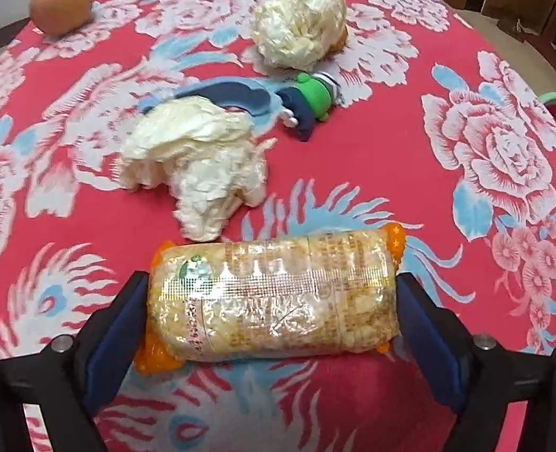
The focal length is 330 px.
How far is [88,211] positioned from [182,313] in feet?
0.27

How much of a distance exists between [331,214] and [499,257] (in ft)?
0.31

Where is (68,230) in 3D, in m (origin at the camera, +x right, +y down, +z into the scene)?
(-0.103, 0.005, 0.138)

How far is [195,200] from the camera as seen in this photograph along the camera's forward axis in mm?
125

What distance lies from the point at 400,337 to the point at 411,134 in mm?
119

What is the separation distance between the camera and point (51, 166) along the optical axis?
6.15 inches

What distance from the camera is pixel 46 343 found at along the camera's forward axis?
0.11 meters

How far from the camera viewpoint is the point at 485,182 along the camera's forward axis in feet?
0.54

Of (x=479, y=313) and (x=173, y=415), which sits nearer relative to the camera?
(x=173, y=415)

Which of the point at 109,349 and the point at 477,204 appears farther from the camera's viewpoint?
the point at 477,204

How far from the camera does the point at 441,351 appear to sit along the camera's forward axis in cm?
7.4

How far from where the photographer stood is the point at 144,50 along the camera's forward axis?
0.705ft

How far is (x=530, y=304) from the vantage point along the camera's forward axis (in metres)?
0.13

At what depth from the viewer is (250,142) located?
0.14 metres

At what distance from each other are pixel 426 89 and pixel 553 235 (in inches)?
5.36

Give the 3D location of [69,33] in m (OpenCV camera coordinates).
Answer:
(-0.216, -0.189, 0.239)

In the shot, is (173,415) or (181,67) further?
(181,67)

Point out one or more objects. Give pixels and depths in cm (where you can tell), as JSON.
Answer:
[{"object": "crumpled white paper wad", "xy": [201, 165], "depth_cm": 12.2}, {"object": "clear snack packet", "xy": [275, 303]}, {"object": "red flowered tablecloth", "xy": [386, 409], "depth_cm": 10.8}, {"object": "apple", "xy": [61, 3], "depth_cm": 20.1}]
